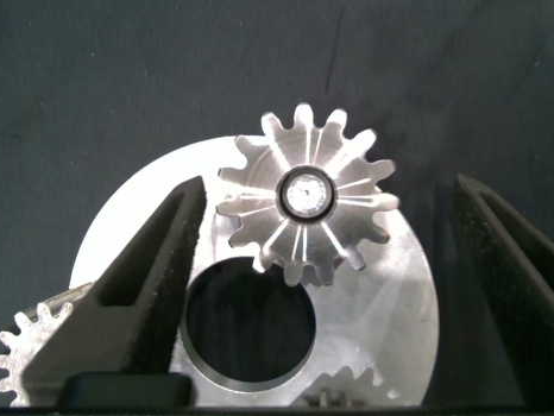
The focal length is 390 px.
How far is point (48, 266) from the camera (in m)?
0.153
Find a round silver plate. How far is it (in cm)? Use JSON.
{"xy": [371, 357], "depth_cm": 13.7}
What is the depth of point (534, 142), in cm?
13.8
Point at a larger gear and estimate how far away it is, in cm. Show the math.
Location: (304, 200)
Edges: (246, 163), (387, 233)
Apparent size = √((387 − 246)² + (233 − 163)²) = 157 px
Physical size ≈ 4.4 cm
Distance = focal length × physical size ÷ apparent size = 390 × 4.4 ÷ 157 = 10.9 cm
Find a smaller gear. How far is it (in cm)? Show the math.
Location: (24, 342)
Edges: (4, 392), (45, 303)
Apparent size = √((45 − 4)² + (392 − 303)²) = 98 px
Physical size ≈ 3.0 cm
Distance = focal length × physical size ÷ apparent size = 390 × 3.0 ÷ 98 = 11.9 cm
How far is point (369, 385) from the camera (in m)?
0.137
